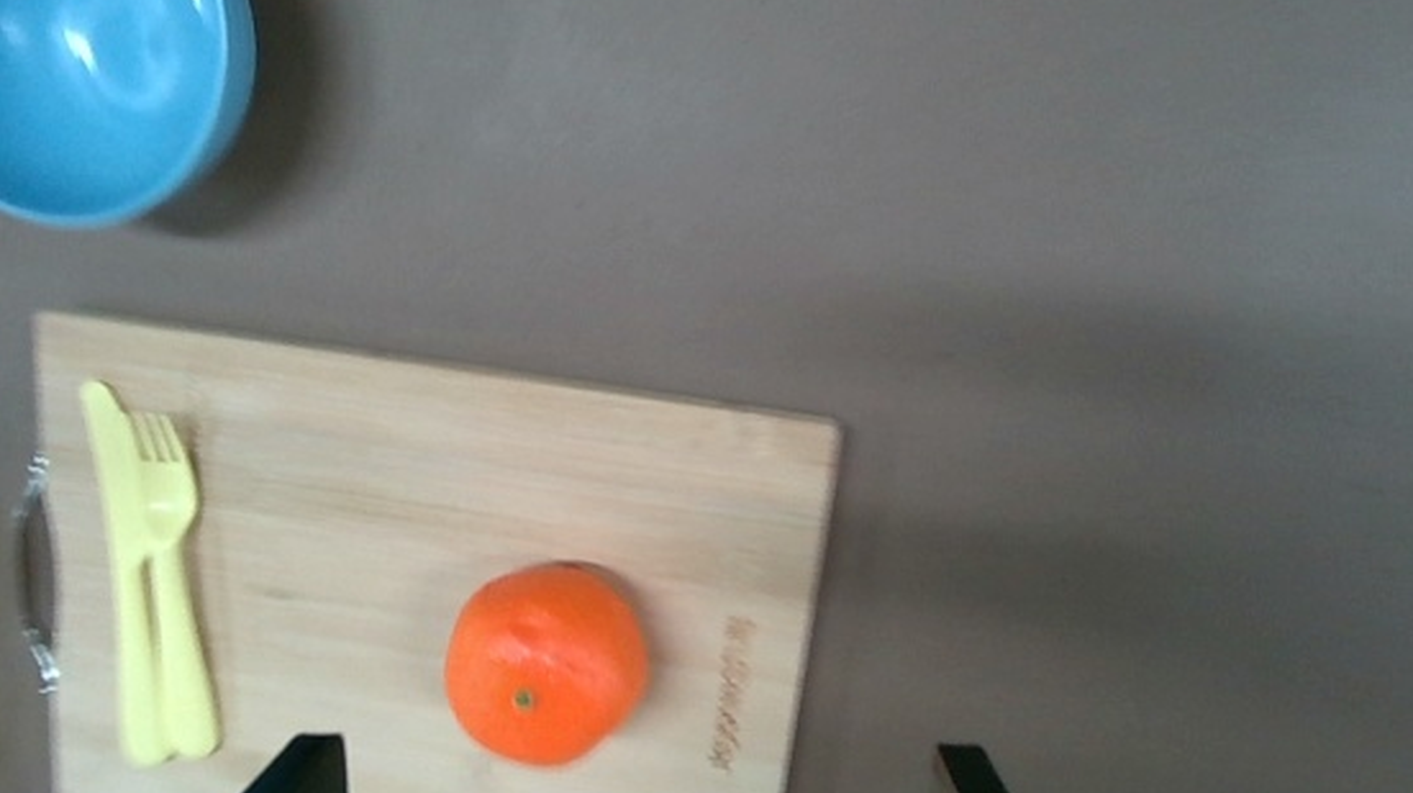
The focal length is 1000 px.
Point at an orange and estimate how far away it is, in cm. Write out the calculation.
Pixel: (550, 655)
Endpoints: (471, 735), (616, 590)
Apparent size = sqrt((616 - 471)^2 + (735 - 590)^2) = 205 px
Physical size ≈ 7.5 cm
Distance from the camera = focal length * physical size / apparent size = 1000 * 7.5 / 205 = 36.6 cm
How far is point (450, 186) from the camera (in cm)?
38.6
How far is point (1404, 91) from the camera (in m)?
0.34
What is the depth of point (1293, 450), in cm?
37.4
